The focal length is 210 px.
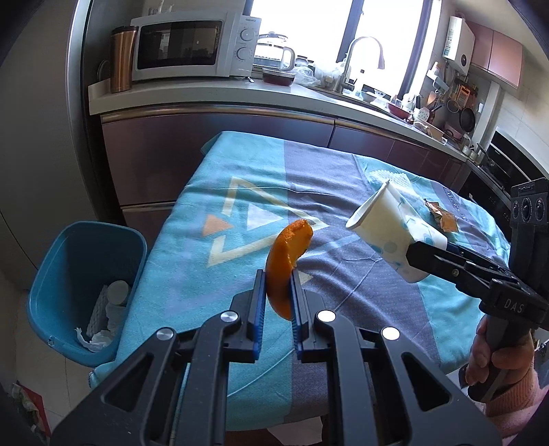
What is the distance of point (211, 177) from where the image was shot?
275 mm

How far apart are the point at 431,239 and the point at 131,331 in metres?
0.244

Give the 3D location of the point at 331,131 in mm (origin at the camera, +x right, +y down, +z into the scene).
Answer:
(189, -308, 652)

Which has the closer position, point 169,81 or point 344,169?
point 344,169

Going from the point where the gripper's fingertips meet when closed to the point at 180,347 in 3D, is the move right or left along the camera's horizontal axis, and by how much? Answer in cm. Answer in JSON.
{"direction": "left", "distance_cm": 3.7}

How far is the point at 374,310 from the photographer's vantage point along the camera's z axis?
7.00 inches

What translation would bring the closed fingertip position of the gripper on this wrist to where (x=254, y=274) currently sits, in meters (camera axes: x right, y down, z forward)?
(-0.020, 0.012, 0.057)

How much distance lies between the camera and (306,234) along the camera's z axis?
13.1 centimetres

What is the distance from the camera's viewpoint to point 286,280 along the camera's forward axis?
111 mm

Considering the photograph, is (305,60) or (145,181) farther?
(305,60)

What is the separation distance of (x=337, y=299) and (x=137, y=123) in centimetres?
59.4

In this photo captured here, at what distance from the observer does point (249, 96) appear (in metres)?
0.492

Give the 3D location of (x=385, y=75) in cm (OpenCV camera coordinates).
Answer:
(85.7, -115.5, 118.7)

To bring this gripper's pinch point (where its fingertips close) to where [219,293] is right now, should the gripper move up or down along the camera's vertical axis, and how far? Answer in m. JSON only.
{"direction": "down", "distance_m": 0.024}

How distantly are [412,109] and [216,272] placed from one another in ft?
6.180

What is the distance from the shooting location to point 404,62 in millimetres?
1125

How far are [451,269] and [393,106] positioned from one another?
4.409ft

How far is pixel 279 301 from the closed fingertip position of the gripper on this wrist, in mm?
22

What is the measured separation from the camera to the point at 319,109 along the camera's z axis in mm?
582

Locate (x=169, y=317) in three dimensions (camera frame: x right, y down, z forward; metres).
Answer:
(-0.084, 0.075, 0.139)

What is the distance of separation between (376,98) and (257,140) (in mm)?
1214

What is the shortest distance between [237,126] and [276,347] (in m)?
0.553

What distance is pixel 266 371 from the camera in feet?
0.417

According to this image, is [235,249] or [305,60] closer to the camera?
[235,249]

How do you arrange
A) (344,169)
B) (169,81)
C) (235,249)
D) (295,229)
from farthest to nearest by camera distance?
(169,81) → (344,169) → (235,249) → (295,229)

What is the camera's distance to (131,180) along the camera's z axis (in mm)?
534

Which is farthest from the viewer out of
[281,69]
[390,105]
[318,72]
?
[390,105]
